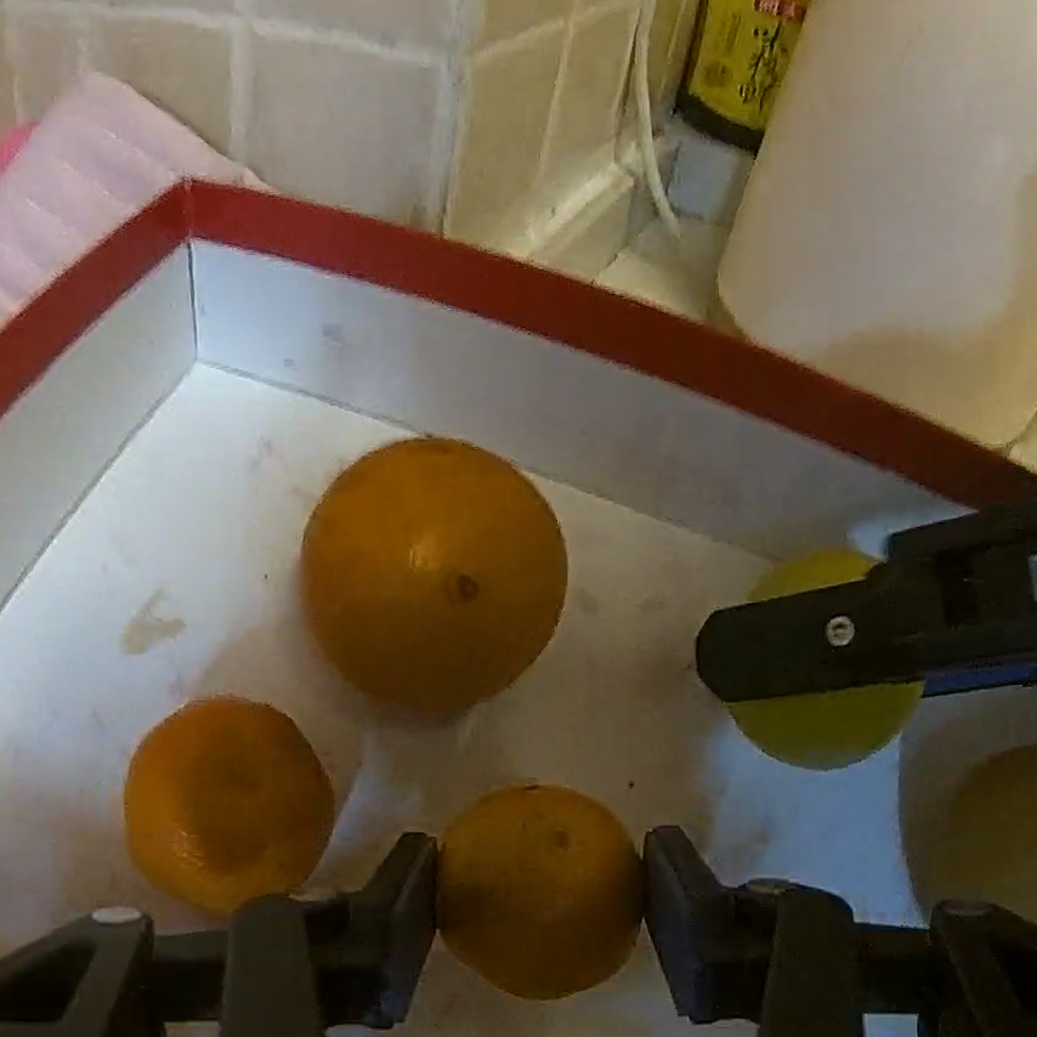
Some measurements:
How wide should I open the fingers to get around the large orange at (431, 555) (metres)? Close to 0.055 m.
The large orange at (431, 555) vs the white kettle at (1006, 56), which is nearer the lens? That's the large orange.
